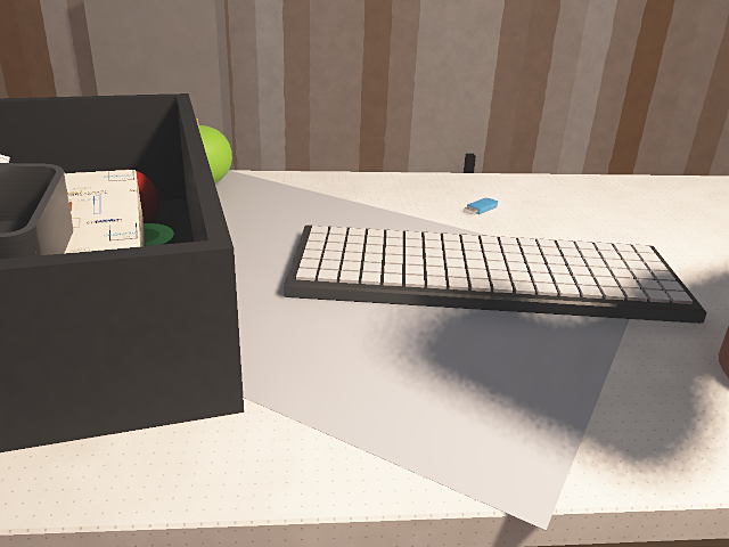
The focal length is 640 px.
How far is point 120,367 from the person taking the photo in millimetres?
378

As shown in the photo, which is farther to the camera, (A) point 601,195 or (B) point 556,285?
(A) point 601,195

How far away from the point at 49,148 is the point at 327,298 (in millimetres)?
357

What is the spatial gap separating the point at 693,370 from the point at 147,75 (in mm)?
2669

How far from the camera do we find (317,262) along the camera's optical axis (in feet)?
1.897

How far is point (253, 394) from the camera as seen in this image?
0.437 meters

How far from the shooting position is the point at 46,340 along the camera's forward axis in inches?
14.01

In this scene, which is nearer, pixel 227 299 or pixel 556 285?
pixel 227 299

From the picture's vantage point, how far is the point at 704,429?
42.4 centimetres

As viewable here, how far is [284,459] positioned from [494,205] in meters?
0.465

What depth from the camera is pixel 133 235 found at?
1.600ft

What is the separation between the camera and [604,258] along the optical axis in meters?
0.611

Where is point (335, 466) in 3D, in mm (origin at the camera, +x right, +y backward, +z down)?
(-17, -381, 115)

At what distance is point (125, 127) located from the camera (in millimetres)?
684

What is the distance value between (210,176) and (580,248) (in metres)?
0.366

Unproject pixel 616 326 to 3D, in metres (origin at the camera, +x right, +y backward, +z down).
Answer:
(0.211, -0.534, 0.044)

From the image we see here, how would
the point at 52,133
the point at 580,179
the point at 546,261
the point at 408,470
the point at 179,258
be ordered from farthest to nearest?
the point at 580,179 → the point at 52,133 → the point at 546,261 → the point at 408,470 → the point at 179,258
